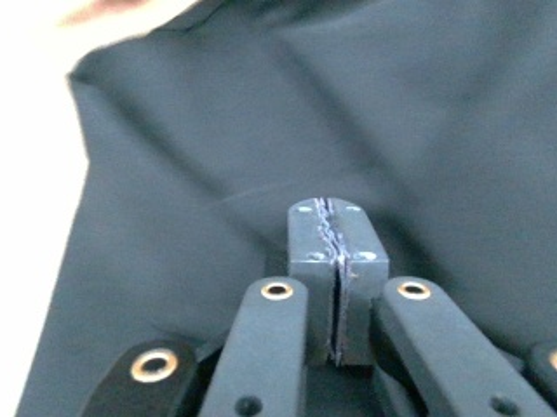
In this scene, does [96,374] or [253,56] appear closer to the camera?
[96,374]

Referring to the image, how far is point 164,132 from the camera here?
0.177m

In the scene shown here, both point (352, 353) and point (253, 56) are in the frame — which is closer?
point (352, 353)

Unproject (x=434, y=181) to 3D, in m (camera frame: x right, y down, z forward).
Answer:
(0.060, -0.010, 0.143)

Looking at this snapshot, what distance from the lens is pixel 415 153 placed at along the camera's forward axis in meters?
0.146

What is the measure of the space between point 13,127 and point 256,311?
20.7 centimetres

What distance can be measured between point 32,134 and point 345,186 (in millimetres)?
165

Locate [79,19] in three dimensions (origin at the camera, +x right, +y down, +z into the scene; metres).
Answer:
(-0.120, -0.114, 0.231)

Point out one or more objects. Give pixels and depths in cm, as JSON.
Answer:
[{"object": "cloth", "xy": [446, 112], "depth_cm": 14.8}]

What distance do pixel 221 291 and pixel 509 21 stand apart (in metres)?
0.156

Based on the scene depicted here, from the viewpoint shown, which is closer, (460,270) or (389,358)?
(389,358)

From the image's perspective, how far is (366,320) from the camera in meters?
0.082

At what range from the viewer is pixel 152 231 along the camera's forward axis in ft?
0.522

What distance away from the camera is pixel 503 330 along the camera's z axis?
98 millimetres

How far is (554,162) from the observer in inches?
5.20

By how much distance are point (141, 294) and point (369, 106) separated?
4.68 inches

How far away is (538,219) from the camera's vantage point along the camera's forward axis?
0.421 ft

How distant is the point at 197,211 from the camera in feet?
0.527
